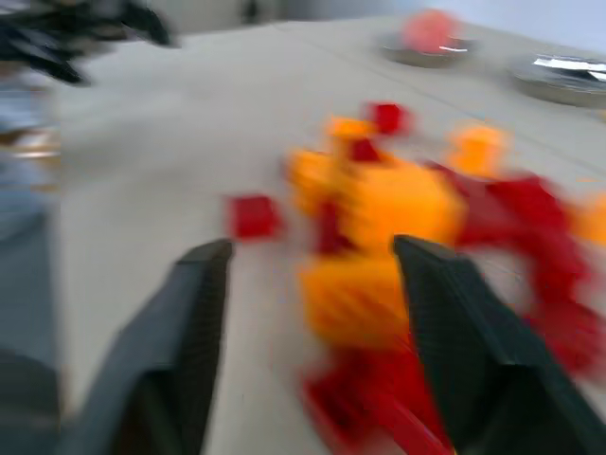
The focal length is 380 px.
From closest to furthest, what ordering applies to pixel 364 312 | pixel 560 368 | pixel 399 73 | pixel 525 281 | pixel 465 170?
pixel 560 368, pixel 364 312, pixel 525 281, pixel 465 170, pixel 399 73

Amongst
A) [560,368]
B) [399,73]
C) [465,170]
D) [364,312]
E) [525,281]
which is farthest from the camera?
[399,73]

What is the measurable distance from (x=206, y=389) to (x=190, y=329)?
0.017 metres

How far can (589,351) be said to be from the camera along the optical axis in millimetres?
156

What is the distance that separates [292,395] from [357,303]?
0.047m

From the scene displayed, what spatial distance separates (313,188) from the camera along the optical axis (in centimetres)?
23.1

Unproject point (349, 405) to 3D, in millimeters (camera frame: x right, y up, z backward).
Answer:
(19, -65, -135)

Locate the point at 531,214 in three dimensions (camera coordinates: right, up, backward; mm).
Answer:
(132, 7, -210)

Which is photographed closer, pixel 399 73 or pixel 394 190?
pixel 394 190

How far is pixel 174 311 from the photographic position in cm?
6.6

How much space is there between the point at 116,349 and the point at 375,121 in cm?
31.0

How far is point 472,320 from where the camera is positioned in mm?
63

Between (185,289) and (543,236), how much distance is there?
0.200m

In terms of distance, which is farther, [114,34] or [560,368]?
[114,34]

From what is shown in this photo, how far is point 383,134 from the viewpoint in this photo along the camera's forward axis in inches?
13.16

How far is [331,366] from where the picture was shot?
0.158 metres

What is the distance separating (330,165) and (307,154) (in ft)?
0.120

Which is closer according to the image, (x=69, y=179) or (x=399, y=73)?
(x=69, y=179)

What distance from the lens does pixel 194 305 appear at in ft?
0.222

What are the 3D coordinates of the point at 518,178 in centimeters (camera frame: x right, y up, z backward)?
(13.6, 3.0, -22.8)

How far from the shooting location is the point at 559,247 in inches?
7.53

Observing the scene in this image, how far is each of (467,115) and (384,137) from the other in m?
0.112

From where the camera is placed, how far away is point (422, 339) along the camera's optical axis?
8.4 centimetres
